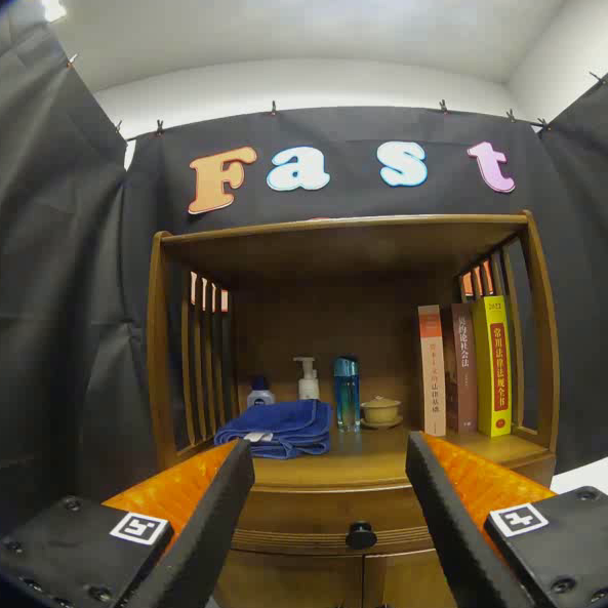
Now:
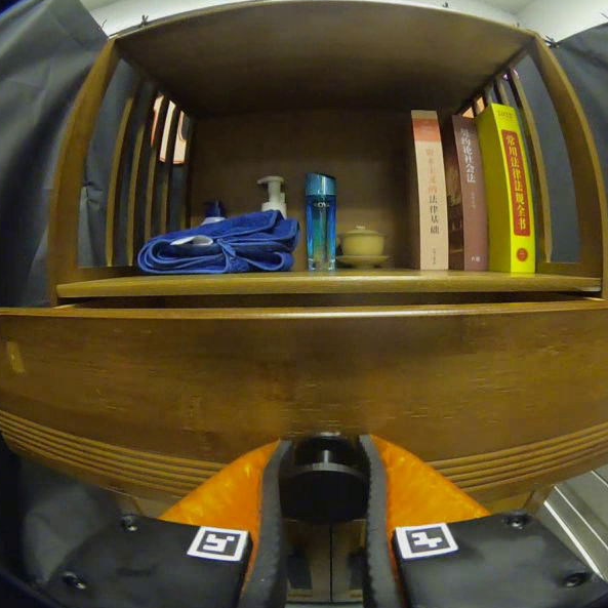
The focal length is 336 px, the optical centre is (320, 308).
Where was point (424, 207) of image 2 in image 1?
[428, 392]
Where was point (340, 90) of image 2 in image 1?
[357, 274]
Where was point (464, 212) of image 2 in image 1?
[459, 390]
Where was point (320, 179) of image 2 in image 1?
[345, 363]
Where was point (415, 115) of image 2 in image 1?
[421, 311]
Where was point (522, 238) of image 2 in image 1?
[501, 412]
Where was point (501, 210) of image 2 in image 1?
[487, 390]
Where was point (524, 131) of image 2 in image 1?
[508, 318]
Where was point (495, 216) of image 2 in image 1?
[482, 393]
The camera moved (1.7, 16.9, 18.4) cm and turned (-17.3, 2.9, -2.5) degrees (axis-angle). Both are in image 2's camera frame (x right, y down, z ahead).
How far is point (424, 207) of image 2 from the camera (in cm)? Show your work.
In image 1: (428, 392)
Lens distortion: too large to triangulate
Depth ≈ 44.0 cm
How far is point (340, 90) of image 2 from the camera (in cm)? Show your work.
In image 1: (357, 274)
Lens distortion: too large to triangulate
Depth ≈ 50.8 cm
